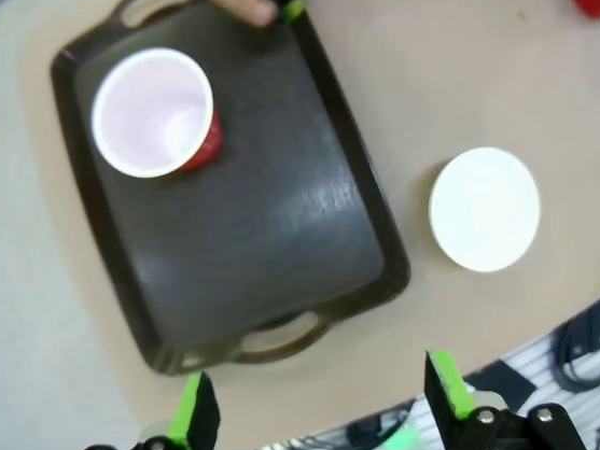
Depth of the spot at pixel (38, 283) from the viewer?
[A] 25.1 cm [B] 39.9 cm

B

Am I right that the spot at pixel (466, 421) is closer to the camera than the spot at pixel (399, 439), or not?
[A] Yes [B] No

A

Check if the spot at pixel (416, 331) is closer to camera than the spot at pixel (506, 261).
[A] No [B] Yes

A

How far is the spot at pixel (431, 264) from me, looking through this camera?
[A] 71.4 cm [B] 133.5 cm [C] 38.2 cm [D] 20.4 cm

C

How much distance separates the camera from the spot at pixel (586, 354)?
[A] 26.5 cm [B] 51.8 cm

B

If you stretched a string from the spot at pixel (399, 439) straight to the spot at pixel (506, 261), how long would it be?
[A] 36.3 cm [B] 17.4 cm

A

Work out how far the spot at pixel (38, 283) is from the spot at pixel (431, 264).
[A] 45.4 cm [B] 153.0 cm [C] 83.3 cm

A

